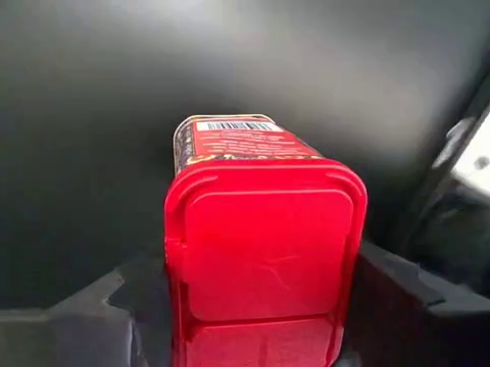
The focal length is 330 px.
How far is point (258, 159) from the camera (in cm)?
7.9
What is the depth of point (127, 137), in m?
0.187
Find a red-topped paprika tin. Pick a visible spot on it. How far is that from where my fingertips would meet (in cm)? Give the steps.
Where the fingertips would meet: pixel (255, 242), depth ≈ 10.9 cm
Red-topped paprika tin: pixel (265, 203), depth ≈ 7.5 cm
Forward = object depth − fingertip depth = 7.5 − 10.9 = -3.4 cm
Right of the fingertips ≈ -0.1 cm
Down from the fingertips ≈ -1.5 cm
Straight-line distance = √(forward² + right² + down²) = √((-3.4)² + (-0.1)² + (-1.5)²) = 3.7 cm
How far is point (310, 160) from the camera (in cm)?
7.8
